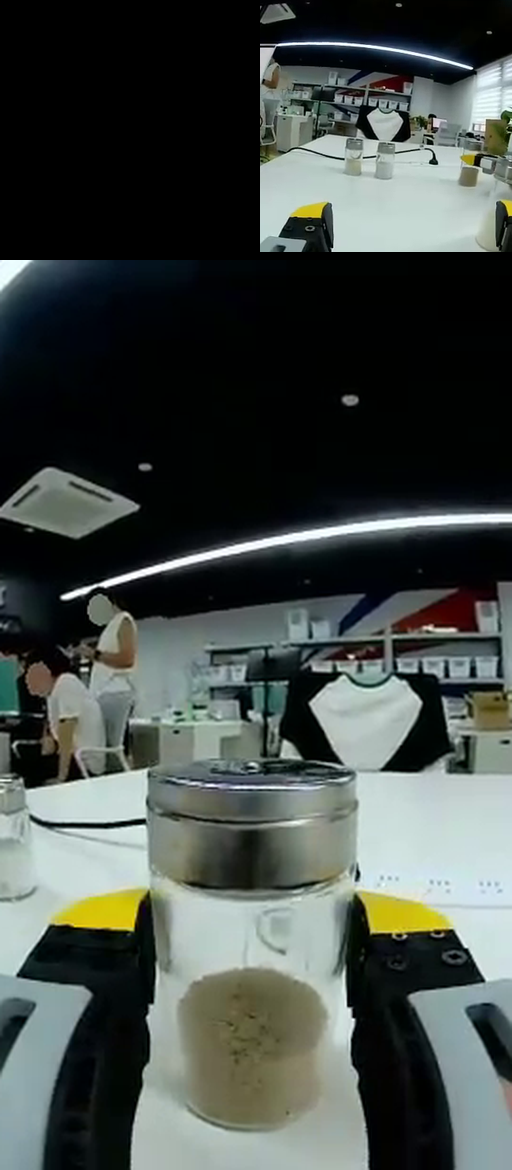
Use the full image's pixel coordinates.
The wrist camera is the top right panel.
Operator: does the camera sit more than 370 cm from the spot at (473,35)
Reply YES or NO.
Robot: NO
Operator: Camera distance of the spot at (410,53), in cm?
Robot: 346.8 cm
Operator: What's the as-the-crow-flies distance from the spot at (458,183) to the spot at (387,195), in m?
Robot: 0.213 m
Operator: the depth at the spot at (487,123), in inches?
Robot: 39.7 in
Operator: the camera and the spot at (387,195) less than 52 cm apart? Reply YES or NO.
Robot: YES
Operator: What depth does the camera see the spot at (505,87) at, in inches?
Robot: 107.4 in
